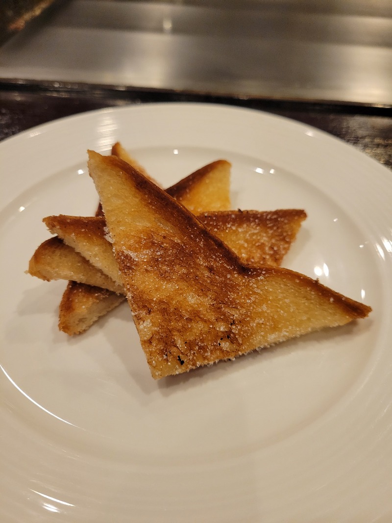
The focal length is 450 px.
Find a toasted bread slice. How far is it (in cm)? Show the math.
Location: (200, 281)
Endpoints: (88, 168), (289, 338)
Apparent size = sqrt((289 - 88)^2 + (338 - 168)^2) = 263 px
Physical size ≈ 10.2 cm
Depth = focal length * physical size / apparent size = 450 * 10.2 / 263 = 17.5 cm
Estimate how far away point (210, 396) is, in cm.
16.6
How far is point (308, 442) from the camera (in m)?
0.152
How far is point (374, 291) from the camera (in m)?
0.188
